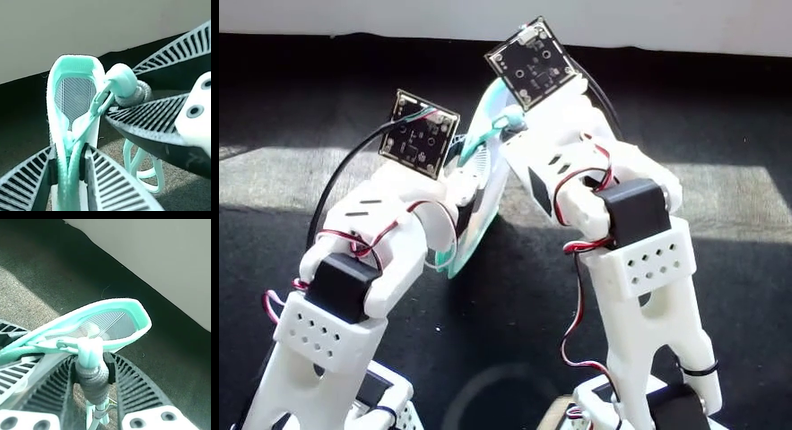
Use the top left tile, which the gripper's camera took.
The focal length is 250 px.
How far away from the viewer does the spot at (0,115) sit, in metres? 0.39
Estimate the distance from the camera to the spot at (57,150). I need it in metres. 0.14
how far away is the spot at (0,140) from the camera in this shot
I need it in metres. 0.36
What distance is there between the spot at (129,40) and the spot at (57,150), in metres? 0.44
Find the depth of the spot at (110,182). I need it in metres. 0.10
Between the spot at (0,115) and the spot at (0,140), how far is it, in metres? 0.05
